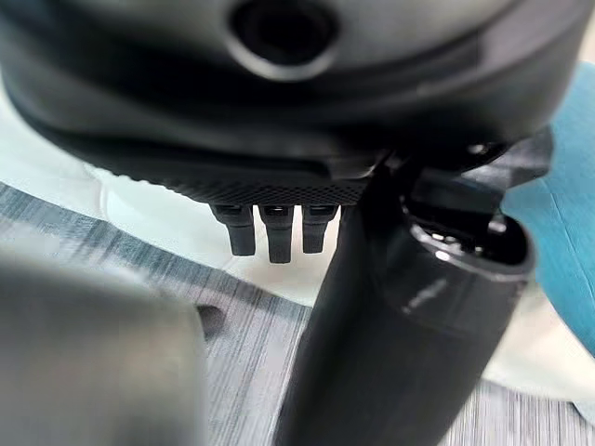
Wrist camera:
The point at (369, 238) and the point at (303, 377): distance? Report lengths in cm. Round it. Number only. 5
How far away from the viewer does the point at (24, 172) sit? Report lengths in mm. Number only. 482
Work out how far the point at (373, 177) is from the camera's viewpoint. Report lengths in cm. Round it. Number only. 7
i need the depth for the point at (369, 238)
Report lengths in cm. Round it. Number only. 7
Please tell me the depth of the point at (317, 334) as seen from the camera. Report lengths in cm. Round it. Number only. 9
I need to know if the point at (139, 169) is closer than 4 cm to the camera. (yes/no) no
